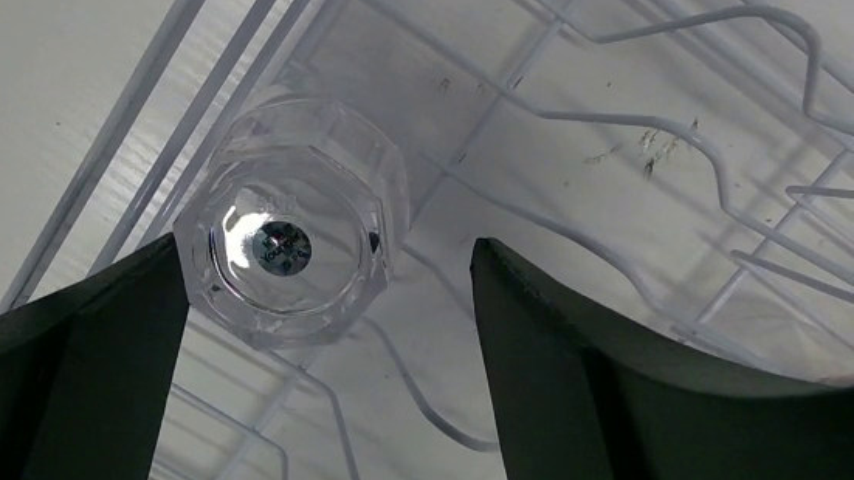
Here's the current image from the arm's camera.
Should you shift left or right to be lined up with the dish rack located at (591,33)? right
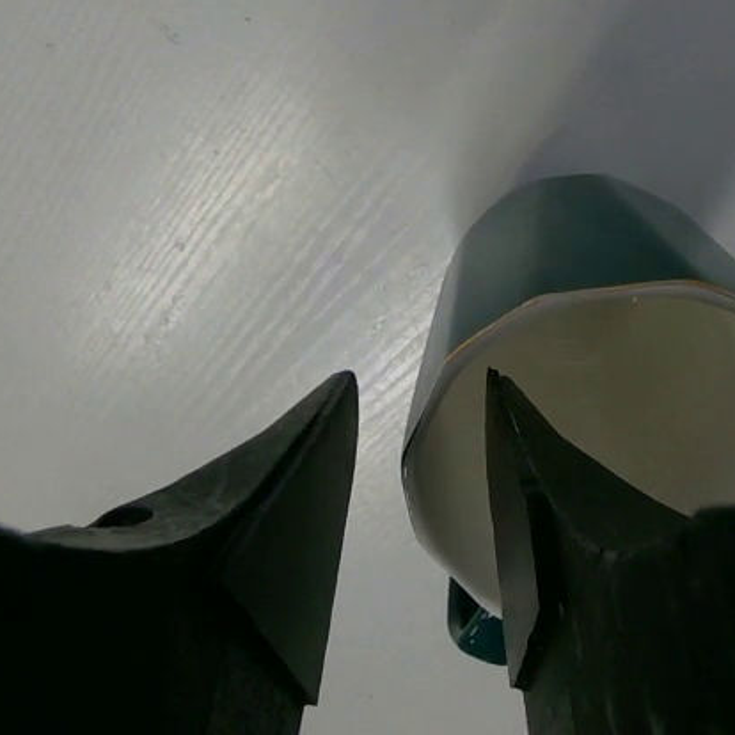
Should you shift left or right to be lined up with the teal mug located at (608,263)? right
